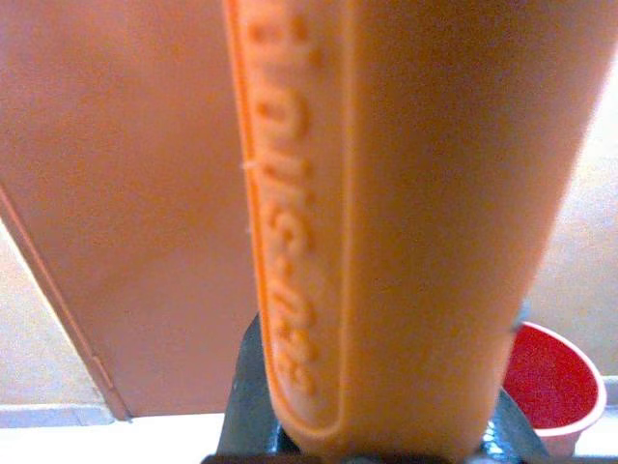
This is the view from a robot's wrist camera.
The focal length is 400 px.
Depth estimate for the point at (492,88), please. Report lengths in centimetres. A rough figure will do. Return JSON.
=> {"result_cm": 4}
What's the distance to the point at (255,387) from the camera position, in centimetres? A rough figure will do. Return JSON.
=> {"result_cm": 7}
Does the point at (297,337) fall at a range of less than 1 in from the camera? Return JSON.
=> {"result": false}
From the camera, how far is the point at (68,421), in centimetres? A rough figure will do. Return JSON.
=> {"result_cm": 95}
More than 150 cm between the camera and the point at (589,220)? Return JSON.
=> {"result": false}
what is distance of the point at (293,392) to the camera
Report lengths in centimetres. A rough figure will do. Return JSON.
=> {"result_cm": 7}
